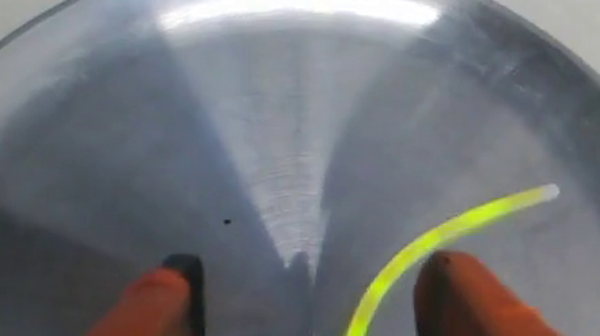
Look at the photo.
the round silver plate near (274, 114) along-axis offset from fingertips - 116 mm
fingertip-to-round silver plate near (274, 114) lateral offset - 16 mm to the left
